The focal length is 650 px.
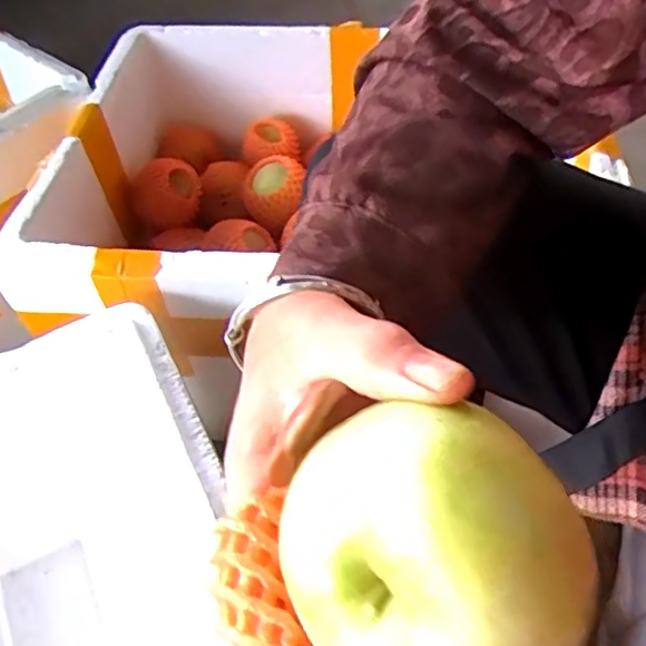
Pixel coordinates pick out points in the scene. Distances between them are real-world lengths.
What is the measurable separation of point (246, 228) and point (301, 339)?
53.4 cm

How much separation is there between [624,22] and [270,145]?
23.49 inches

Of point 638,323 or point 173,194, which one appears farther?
point 173,194

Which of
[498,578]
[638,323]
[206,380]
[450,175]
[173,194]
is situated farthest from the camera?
[173,194]

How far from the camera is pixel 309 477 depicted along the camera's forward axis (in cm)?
18.0

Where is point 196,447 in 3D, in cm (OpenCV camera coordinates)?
(-8.8, 8.6, 45.1)

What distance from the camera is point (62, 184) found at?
2.093 feet

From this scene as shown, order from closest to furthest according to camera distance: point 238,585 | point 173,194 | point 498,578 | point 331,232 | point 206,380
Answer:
1. point 498,578
2. point 238,585
3. point 331,232
4. point 206,380
5. point 173,194

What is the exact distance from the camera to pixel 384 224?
0.27m

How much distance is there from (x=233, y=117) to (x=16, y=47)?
0.867 feet

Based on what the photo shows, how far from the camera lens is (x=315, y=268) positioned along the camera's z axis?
258 millimetres

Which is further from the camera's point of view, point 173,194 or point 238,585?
point 173,194

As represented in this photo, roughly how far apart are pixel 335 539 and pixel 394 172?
17.6 centimetres

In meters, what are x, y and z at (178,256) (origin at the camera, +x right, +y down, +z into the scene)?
(-0.123, -0.057, 0.554)

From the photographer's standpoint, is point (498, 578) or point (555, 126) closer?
point (498, 578)

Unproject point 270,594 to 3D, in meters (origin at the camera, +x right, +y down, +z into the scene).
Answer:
(-0.015, 0.075, 0.180)

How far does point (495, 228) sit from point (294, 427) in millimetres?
163

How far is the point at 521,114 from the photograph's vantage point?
30.6 cm

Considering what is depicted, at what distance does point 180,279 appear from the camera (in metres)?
0.55

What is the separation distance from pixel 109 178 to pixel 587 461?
550 millimetres

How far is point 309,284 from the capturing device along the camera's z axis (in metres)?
0.25

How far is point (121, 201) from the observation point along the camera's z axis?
2.338ft

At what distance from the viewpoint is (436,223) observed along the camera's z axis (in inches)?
11.16
